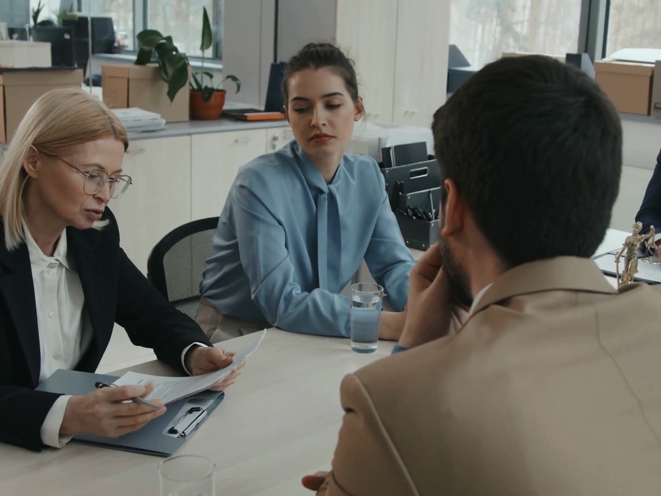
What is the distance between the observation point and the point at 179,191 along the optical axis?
3.99m

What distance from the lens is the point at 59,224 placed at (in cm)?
170

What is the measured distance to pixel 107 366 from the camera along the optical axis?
3.39 metres

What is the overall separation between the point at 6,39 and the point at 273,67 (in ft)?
5.38

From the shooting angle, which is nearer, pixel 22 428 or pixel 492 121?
pixel 492 121

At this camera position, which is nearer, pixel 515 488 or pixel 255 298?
pixel 515 488

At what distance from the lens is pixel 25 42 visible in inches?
187

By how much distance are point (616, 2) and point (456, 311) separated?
4.05 meters

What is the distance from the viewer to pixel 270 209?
2.03 meters

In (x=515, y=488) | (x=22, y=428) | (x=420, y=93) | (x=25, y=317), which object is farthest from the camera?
(x=420, y=93)

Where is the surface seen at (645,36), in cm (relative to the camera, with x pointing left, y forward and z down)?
(-177, 469, -119)

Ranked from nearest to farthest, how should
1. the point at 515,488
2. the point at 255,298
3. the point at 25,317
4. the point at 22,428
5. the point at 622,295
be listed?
the point at 515,488 → the point at 622,295 → the point at 22,428 → the point at 25,317 → the point at 255,298

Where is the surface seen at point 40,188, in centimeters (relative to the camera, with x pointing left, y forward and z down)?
(59, 166, -12)

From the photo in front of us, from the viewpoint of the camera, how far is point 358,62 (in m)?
4.46

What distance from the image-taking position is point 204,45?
14.1ft

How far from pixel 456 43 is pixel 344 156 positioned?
3476 millimetres

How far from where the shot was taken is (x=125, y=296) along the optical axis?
72.5 inches

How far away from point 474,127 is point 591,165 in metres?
0.13

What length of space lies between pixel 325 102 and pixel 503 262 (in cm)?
133

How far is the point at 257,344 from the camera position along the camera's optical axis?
61.1 inches

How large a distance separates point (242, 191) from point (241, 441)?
0.83 metres

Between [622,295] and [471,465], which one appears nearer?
[471,465]

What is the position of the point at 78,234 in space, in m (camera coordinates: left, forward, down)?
(0.54, 1.75, -0.03)
